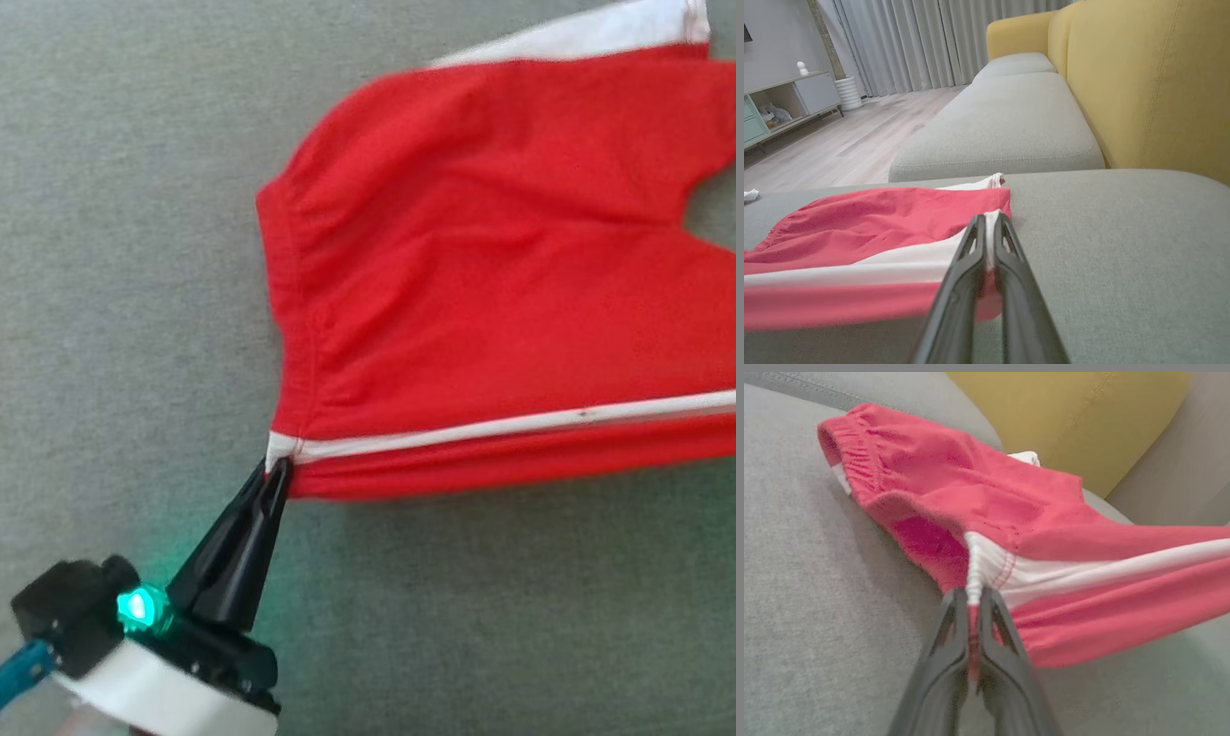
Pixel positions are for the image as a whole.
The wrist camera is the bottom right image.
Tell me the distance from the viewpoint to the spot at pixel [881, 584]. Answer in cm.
~17.7 cm.
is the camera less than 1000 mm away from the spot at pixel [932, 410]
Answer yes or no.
Yes.
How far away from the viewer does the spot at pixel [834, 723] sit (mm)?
~120 mm.
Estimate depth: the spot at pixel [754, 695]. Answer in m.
~0.112 m.
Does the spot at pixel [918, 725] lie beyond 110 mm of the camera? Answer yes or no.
No.
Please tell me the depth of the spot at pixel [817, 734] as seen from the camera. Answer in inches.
~4.5 in.
